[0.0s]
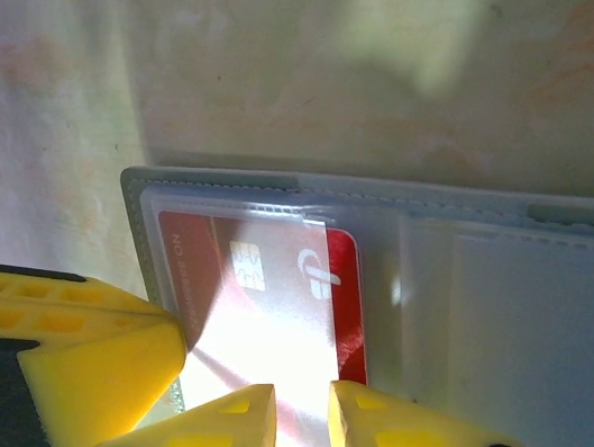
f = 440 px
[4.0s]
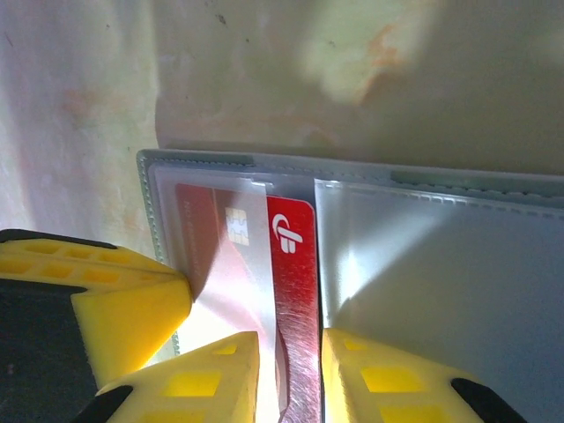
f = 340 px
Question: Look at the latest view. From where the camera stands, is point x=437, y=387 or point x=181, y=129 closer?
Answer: Point x=437, y=387.

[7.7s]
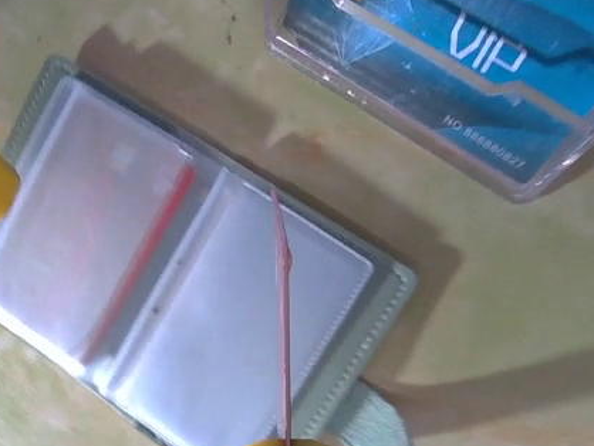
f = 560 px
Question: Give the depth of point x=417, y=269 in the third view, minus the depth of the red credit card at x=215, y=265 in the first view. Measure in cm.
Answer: 8.3 centimetres.

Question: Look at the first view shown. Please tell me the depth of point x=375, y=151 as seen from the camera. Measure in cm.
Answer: Approximately 7.9 centimetres.

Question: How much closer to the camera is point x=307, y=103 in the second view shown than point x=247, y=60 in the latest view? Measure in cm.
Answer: 11.5 centimetres.

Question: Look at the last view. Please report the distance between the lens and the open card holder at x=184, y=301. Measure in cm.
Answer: Approximately 19.5 centimetres.

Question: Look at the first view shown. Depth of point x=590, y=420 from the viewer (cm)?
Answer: Approximately 6.6 centimetres.

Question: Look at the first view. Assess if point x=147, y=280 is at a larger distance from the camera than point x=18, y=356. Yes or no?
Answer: Yes.

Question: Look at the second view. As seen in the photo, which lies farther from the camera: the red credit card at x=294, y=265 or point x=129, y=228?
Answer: Point x=129, y=228.

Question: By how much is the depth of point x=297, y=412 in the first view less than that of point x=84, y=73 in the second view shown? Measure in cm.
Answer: 5.1 centimetres.

